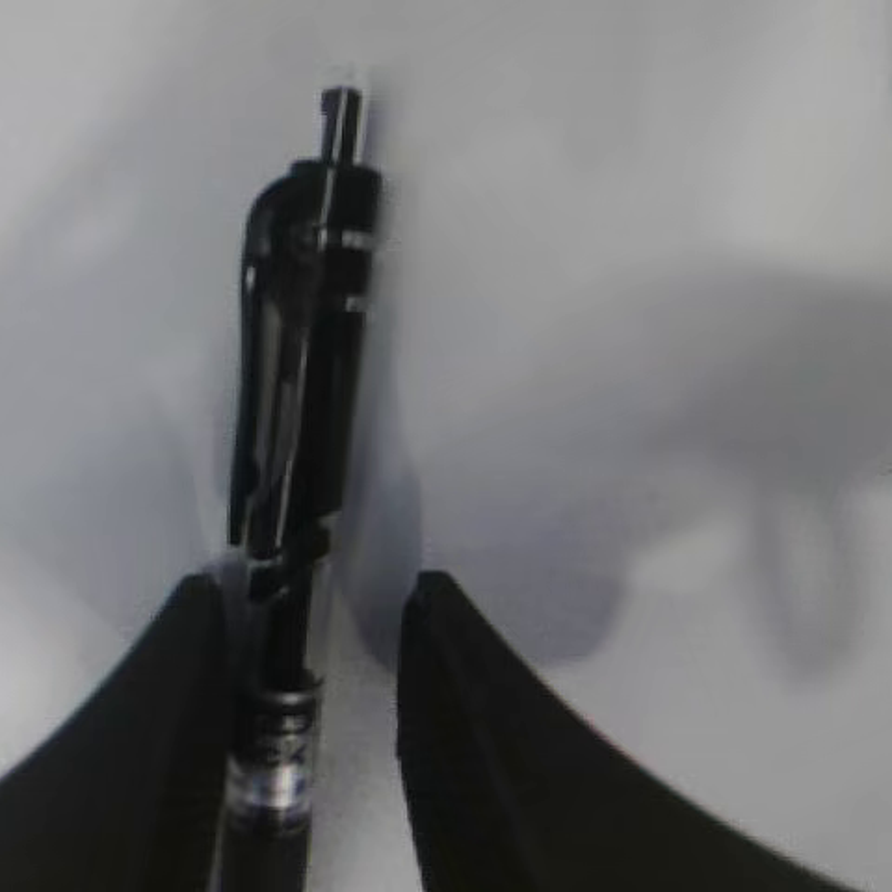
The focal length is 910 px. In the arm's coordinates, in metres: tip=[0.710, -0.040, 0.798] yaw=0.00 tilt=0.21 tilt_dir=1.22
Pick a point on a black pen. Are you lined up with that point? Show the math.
Black pen: at (303, 446)
Going straight down, the gripper lands at: (307, 601)
Error right in the picture ≈ -0.001 m
Error up in the picture ≈ 0.023 m
Picture right, in the arm's axes = (cos(yaw), sin(yaw)) = (cos(0.00), sin(0.00)) = (1.000, 0.000)
Picture up, in the arm's axes = (-sin(yaw), cos(yaw)) = (0.000, 1.000)
Move = error right × picture right + error up × picture up = -0.001 × (1.000, 0.000) + 0.023 × (0.000, 1.000) = (-0.001, 0.023) m
Goal = tip + move = (0.710, -0.040) + (-0.001, 0.023) = (0.709, -0.017) m
Length of the move = √((-0.001)² + 0.023²) = 0.023 m
Lined up (within 0.02 m)? 0.023 ≥ 0.02, so no
